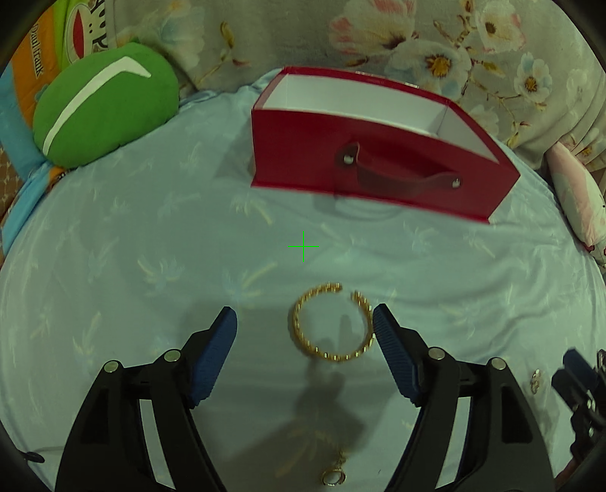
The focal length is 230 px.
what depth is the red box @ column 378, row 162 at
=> 8.4 inches
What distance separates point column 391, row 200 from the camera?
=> 9.9 inches
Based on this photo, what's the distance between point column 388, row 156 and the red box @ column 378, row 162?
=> 0.5 inches
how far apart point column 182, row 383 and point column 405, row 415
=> 5.4 inches
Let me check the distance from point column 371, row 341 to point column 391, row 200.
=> 6.6 inches
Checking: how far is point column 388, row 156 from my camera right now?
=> 8.1 inches
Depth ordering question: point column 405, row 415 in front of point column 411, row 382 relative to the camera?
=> no
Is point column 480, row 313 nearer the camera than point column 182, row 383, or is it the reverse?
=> point column 182, row 383
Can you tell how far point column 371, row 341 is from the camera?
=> 5.8 inches
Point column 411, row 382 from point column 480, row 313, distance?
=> 6.4 inches
